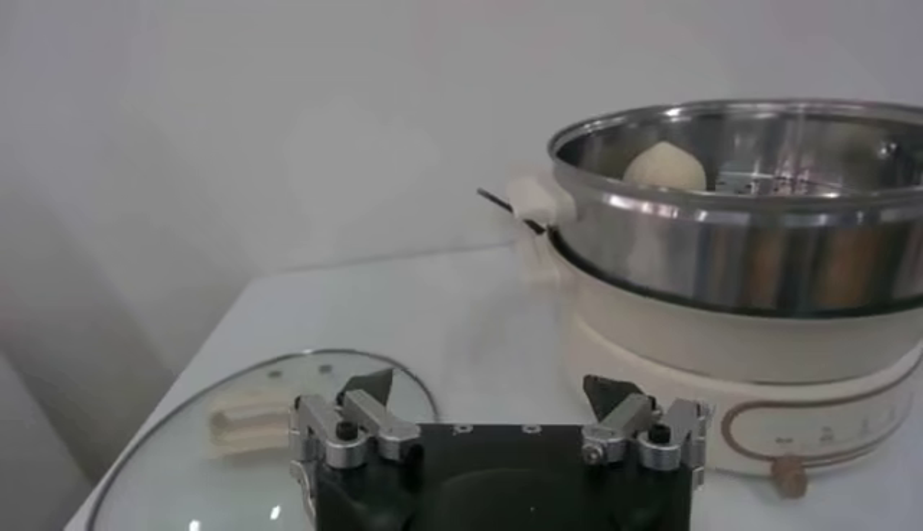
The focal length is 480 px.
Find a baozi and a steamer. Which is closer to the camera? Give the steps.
Baozi: at (664, 166), depth ≈ 41.0 cm
Steamer: at (752, 246), depth ≈ 24.5 cm
Comparison: 24.5 < 41.0
Closer to the camera: steamer
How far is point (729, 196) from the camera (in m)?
0.24
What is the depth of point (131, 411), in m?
0.82
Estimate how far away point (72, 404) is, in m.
0.80
